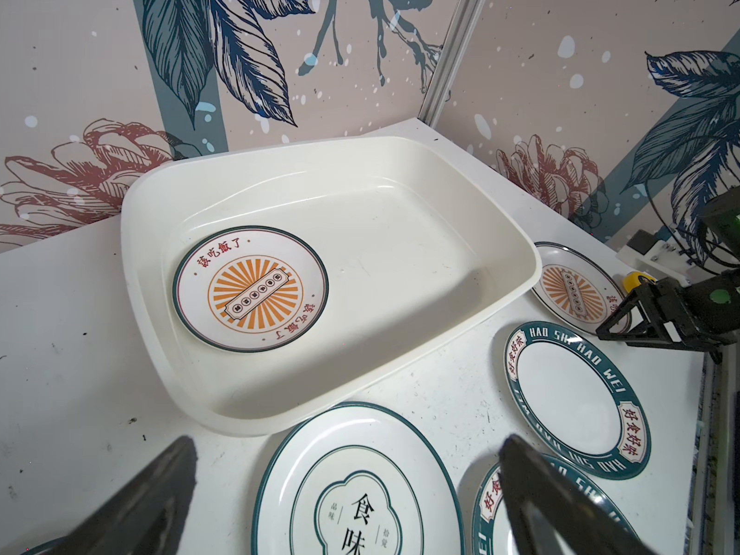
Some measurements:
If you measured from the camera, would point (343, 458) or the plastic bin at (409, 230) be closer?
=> point (343, 458)
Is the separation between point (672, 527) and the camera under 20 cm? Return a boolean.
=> false
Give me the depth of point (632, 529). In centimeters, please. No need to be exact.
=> roughly 33 cm
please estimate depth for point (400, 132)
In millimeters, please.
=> roughly 749 mm
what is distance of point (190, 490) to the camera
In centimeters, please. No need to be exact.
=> roughly 9 cm
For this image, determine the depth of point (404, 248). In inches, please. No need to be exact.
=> roughly 20 in
